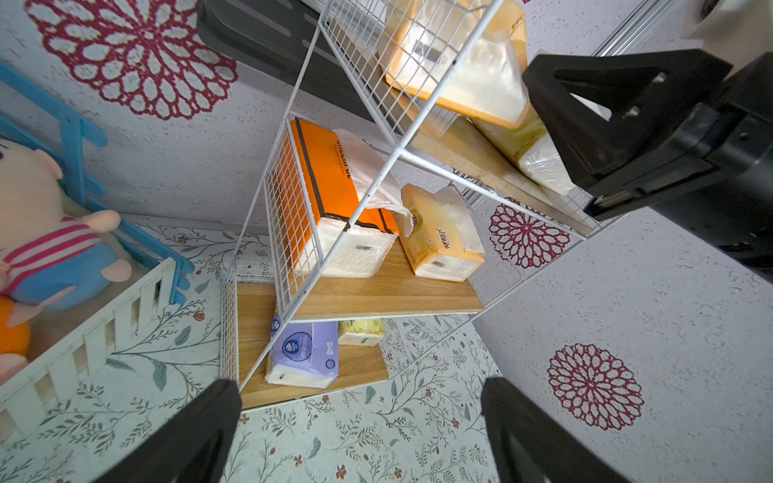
Robot, is the crib under 27 cm from your finger tips? True or false?
Answer: false
